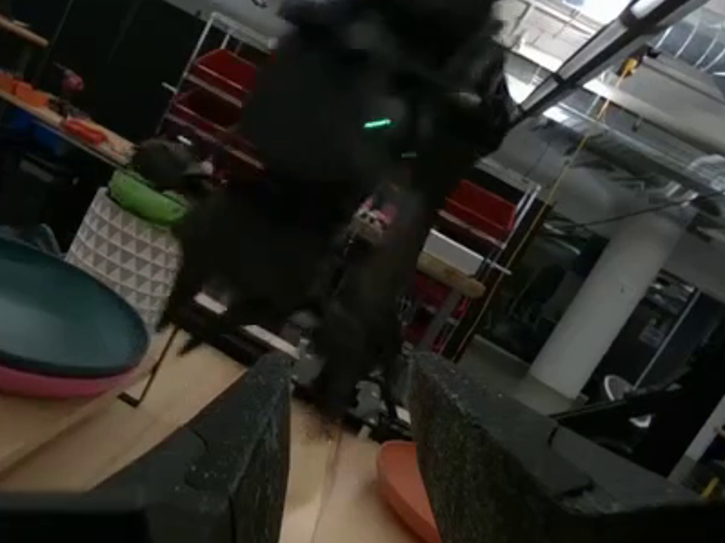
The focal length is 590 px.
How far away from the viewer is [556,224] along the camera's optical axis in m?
4.520

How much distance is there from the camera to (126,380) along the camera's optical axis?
40.0cm

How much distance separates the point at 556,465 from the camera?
6.6 centimetres

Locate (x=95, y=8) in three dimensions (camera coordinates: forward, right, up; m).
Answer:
(3.248, -1.539, 1.519)

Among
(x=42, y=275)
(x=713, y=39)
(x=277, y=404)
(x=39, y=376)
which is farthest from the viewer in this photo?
(x=713, y=39)

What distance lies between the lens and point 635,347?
4.545 metres

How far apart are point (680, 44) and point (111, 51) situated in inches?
120.87

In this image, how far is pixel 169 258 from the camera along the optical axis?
24.10 inches

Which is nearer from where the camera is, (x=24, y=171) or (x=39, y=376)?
(x=39, y=376)

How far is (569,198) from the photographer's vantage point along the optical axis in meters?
4.541

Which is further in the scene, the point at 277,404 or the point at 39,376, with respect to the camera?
the point at 39,376

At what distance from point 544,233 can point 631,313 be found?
2.855 ft

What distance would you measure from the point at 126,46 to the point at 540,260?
3.194 metres

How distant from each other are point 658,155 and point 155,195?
4.344 metres

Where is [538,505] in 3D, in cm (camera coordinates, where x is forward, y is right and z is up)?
(6.3, 1.8, -2.4)

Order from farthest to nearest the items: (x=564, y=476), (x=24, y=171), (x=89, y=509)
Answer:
(x=24, y=171) > (x=564, y=476) > (x=89, y=509)

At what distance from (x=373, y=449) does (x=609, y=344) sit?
4278mm

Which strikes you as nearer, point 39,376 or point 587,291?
point 39,376

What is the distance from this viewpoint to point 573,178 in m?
4.534

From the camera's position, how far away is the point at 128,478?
0.195 feet

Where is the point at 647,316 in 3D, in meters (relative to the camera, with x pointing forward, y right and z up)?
(4.534, 2.082, -0.336)

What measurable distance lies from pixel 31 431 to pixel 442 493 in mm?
320

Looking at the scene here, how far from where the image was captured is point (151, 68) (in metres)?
3.298
